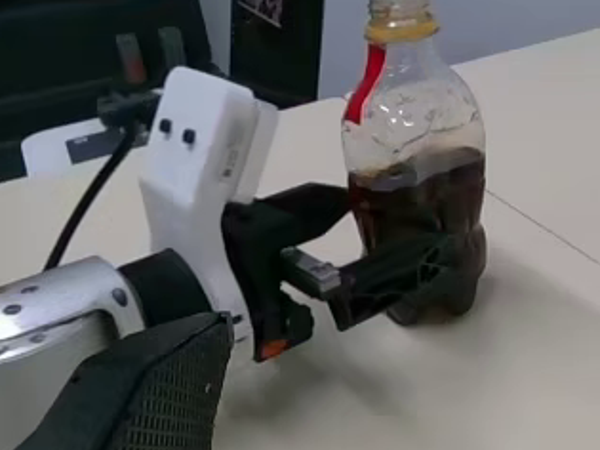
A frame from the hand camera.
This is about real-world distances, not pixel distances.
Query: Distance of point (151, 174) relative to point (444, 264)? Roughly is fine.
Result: Approximately 13cm.
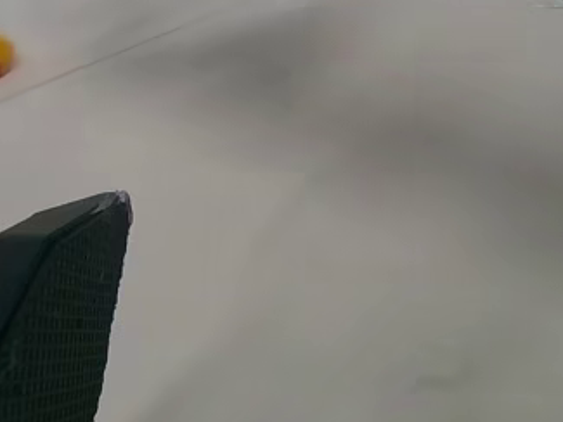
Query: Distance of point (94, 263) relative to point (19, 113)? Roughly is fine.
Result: Approximately 26cm.
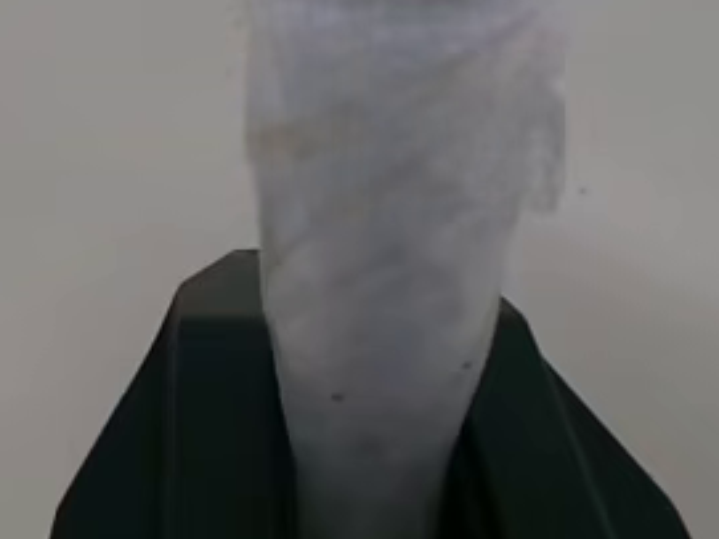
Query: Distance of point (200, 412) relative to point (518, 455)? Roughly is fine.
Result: Approximately 2cm.
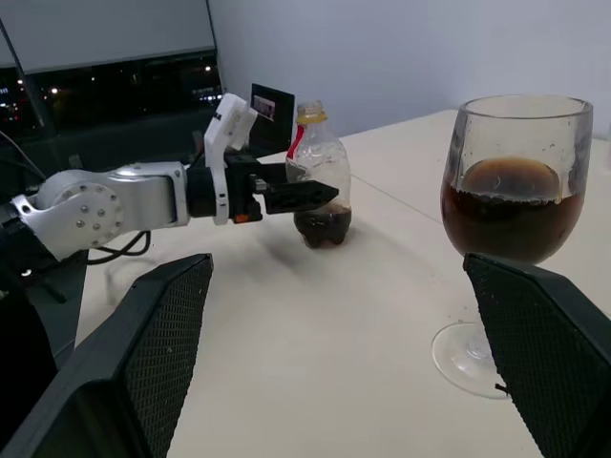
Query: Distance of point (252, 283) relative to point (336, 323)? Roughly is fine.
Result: Approximately 10cm.
